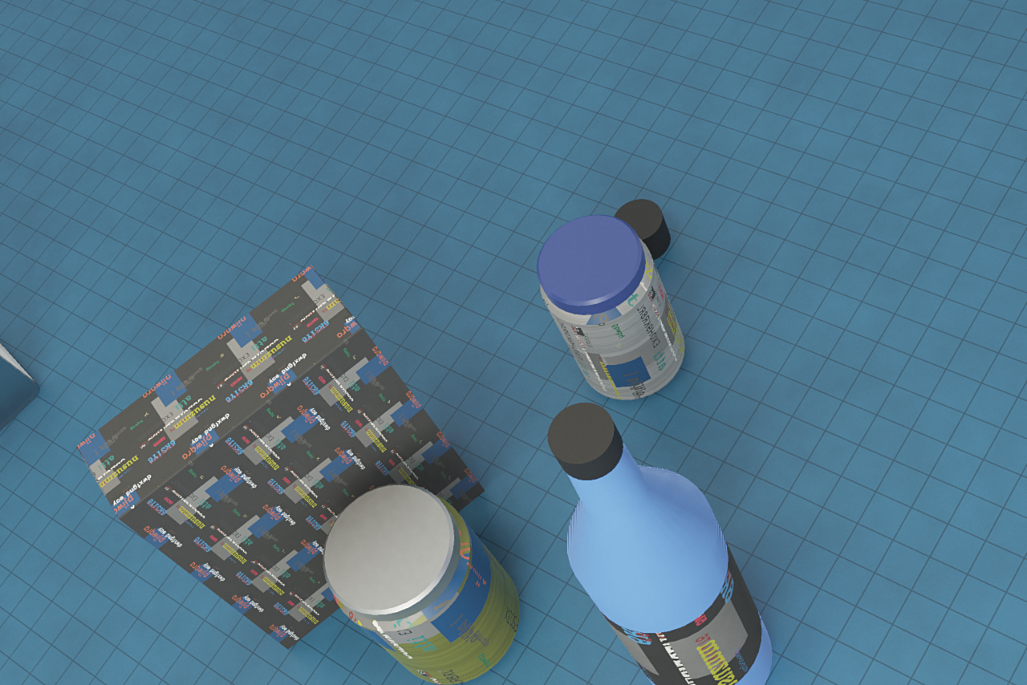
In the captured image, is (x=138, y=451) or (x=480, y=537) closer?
(x=138, y=451)

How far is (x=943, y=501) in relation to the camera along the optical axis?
882 millimetres

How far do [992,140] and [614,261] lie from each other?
30.4cm

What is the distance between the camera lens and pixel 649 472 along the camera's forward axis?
0.69 m

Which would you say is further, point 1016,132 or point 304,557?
point 1016,132

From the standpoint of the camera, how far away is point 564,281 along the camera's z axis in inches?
35.18

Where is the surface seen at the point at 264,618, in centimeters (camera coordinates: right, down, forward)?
(-15.9, 17.6, 92.5)

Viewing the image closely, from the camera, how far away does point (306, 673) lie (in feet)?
3.12

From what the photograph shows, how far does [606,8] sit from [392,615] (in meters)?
0.57

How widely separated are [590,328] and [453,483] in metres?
0.14

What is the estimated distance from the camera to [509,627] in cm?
90.4

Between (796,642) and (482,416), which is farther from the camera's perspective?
(482,416)

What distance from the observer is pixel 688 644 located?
29.66 inches

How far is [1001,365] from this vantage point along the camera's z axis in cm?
91.5

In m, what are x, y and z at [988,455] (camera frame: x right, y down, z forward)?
(0.291, 0.069, 0.888)

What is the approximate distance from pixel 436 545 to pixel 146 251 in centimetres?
48.5

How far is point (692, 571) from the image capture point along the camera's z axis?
27.63 inches
